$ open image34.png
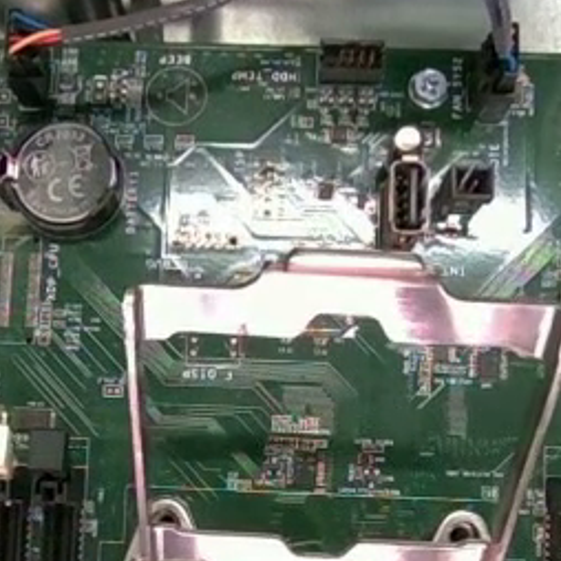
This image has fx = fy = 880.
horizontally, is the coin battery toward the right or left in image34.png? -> Left
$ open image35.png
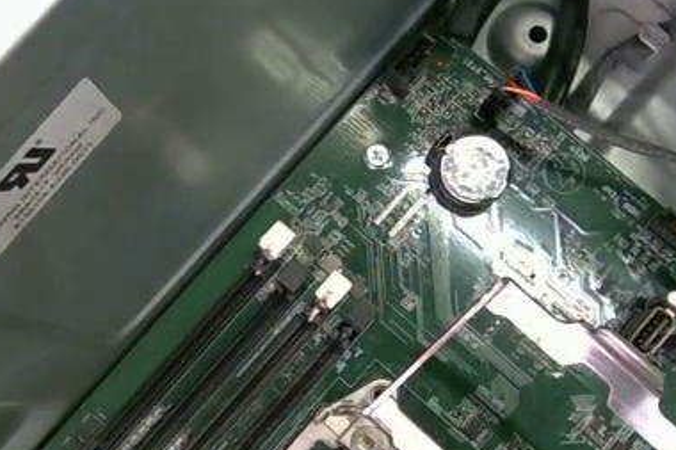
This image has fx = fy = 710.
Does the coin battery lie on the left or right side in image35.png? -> Right
